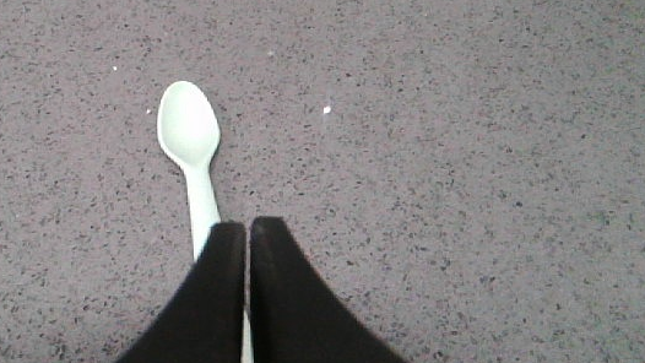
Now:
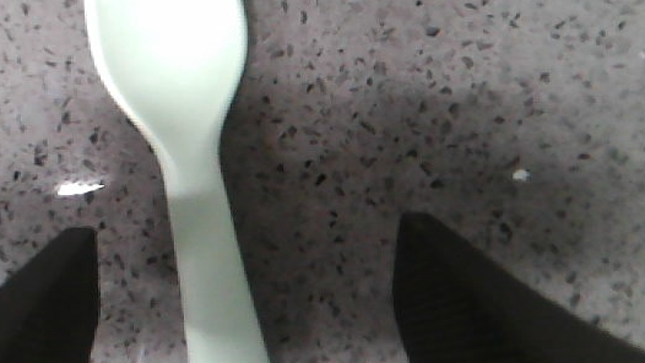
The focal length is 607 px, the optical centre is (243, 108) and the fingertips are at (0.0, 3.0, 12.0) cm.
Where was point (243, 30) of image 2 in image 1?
[218, 133]
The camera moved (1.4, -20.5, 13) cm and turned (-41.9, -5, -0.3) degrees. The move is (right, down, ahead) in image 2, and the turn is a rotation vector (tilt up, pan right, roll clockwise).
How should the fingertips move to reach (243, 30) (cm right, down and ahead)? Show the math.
In image 1: (218, 133)
Lens distortion: small
Corrected for the turn = (218, 133) rotated by (41.9, 5, 0.3) degrees = (276, -394)
Shift in y = -394 − 30 = -424 px
Pixels from centre = -394 − 108 = -502 px
Depth = (focal length × move down − pixels from centre × move ahead) ÷ shift = (607 × (-20.5) − (-502) × 13) ÷ (-424) = (-12443.5 − (-6526)) ÷ (-424) = -5917.5 ÷ (-424) = 14.0 cm
Right of the camera = (x − centre x) × depth ÷ focal length = (243 − 243) × 14.0 ÷ 607 = 0.0 cm
Down from the camera = (y − centre y) × depth ÷ focal length = (30 − 108) × 14.0 ÷ 607 = -1.8 cm
Offset = (right, down, depth) − fingertips = (0.0, -1.8, 14.0) − (0.0, 3.0, 12.0) = (0.0, -4.8, 2.0) cm
Would the fingertips close on that exact spot? no
